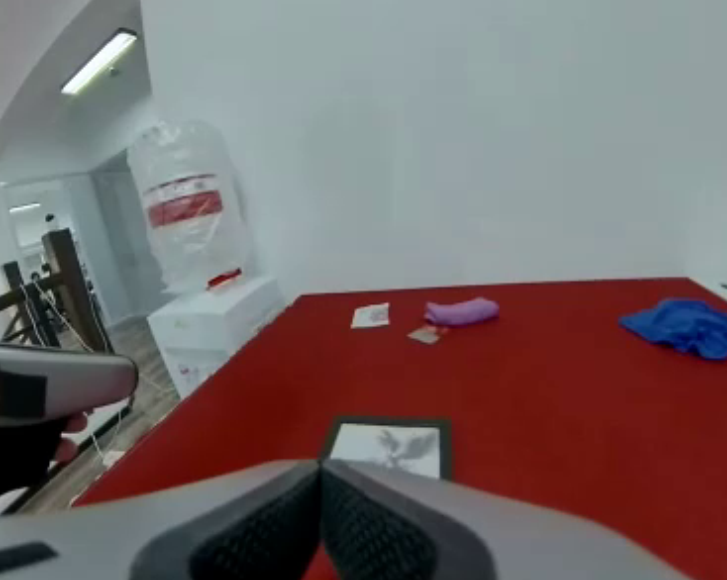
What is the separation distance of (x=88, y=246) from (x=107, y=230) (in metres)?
0.409

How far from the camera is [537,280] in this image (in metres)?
0.787

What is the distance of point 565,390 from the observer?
38.3 centimetres

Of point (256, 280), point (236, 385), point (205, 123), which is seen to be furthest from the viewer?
point (256, 280)

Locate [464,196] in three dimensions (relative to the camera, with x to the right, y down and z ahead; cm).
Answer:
(26.4, -24.2, 76.5)

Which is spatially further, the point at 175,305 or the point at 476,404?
the point at 175,305

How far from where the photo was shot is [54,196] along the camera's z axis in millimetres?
2794

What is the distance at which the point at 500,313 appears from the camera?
64.7 cm

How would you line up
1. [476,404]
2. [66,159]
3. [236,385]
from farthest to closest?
[66,159] > [236,385] > [476,404]

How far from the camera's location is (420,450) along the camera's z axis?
314 millimetres

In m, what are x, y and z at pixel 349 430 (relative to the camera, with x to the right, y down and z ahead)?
(-0.014, 0.179, 0.356)

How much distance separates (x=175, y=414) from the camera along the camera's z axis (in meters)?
0.416

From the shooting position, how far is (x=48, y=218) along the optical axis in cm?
126.9

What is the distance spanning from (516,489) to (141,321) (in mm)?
4686

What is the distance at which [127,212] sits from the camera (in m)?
3.414

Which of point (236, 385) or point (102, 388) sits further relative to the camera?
point (236, 385)

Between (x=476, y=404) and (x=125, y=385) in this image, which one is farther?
(x=476, y=404)

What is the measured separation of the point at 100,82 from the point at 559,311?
4754 mm

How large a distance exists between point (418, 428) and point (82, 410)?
0.341 metres

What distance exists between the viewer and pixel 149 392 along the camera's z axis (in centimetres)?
185.1

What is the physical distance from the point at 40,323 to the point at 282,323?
1.812 m

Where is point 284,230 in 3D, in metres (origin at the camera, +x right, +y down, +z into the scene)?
(-0.242, -0.187, 0.898)

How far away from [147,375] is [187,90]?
2333 mm
